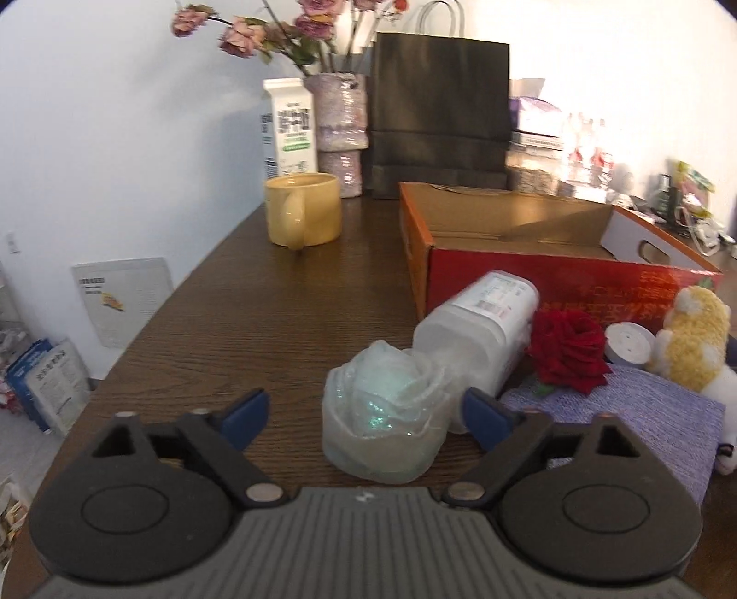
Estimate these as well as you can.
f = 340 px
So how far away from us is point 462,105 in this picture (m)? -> 0.522 meters
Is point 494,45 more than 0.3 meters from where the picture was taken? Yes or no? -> yes
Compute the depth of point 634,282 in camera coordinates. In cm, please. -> 21.2 centimeters
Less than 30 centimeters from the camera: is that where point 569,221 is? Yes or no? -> no
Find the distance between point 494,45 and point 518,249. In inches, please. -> 15.7 inches
